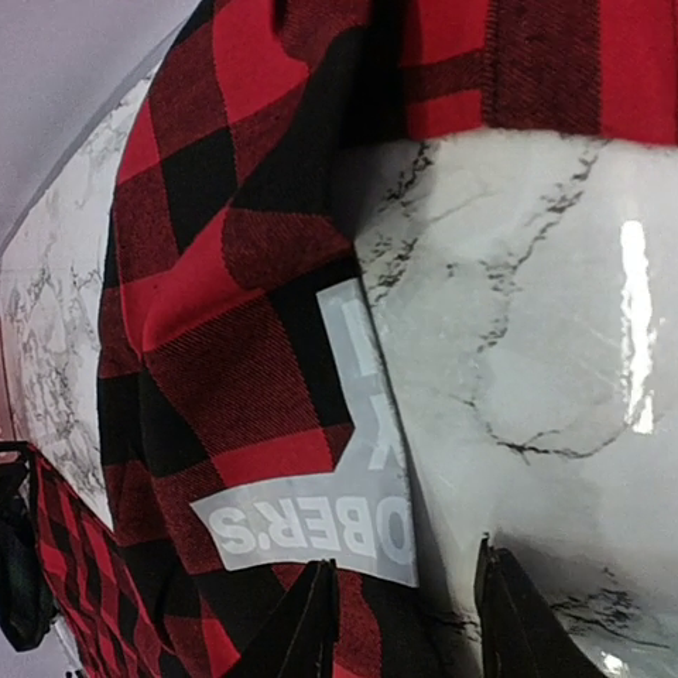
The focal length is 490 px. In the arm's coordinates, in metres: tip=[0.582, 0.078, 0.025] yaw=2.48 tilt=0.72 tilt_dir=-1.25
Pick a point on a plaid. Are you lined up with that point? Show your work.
Plaid: at (221, 391)
Spot straight below the gripper: (438, 556)
Gap right in the image ≈ -0.060 m
Gap up in the image ≈ 0.035 m
Image right, in the arm's axes = (cos(yaw), sin(yaw)) = (cos(2.48), sin(2.48)) = (-0.789, 0.614)
Image up, in the arm's axes = (-sin(yaw), cos(yaw)) = (-0.614, -0.789)
Move = gap right · image right + gap up · image up = -0.060 · (-0.789, 0.614) + 0.035 · (-0.614, -0.789) = (0.026, -0.064) m
Target = tip + move = (0.582, 0.078) + (0.026, -0.064) = (0.608, 0.014) m
Distance to move = √(0.026² + (-0.064)²) = 0.069 m
Lined up (within 0.02 m)? 0.069 ≥ 0.02, so no
